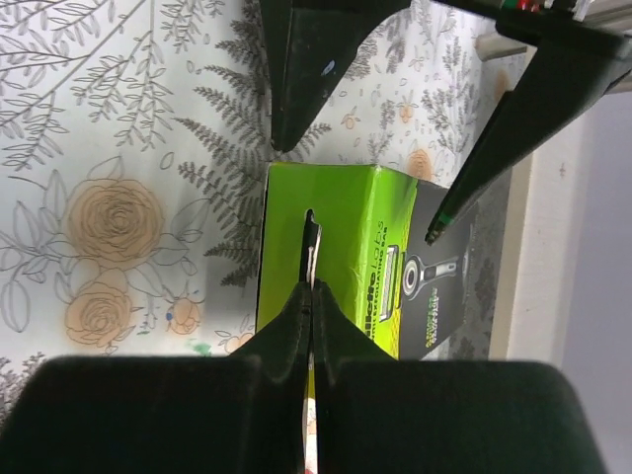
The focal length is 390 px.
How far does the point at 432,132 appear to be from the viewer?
1.088 feet

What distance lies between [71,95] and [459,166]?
0.32m

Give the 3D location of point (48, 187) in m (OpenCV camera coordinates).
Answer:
(-0.105, -0.021, 0.150)

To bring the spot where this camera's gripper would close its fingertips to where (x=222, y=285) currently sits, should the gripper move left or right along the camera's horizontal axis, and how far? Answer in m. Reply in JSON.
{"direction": "left", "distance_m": 0.049}

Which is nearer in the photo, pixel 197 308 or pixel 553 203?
pixel 197 308

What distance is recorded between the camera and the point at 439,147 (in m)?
0.34

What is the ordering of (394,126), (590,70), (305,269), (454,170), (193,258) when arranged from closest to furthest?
(590,70)
(305,269)
(193,258)
(394,126)
(454,170)

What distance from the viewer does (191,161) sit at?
18.9cm

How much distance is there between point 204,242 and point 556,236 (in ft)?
1.20

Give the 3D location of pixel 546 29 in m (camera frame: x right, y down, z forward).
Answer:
(0.064, -0.059, 0.107)

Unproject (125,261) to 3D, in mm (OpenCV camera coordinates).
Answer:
(-85, 9, 173)

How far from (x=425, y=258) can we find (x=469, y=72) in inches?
9.92

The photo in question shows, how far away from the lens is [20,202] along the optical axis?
145mm

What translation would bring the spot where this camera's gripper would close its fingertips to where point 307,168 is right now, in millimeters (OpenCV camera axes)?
(-2, -49, 9)

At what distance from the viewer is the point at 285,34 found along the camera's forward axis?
0.16 metres

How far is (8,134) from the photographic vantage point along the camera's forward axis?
14.0 centimetres

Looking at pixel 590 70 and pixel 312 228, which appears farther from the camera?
pixel 312 228

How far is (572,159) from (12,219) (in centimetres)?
47.2

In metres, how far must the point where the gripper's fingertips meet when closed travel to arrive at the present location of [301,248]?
0.02

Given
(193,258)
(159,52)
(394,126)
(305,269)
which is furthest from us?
(394,126)

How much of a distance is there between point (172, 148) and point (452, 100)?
0.880 ft

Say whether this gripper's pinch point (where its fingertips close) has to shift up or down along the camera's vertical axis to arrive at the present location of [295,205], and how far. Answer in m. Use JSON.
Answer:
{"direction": "up", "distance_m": 0.034}

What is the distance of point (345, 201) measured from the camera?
14.8cm

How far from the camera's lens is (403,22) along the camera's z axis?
0.945 ft

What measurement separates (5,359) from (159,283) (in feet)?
0.21

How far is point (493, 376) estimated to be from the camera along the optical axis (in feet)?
0.11
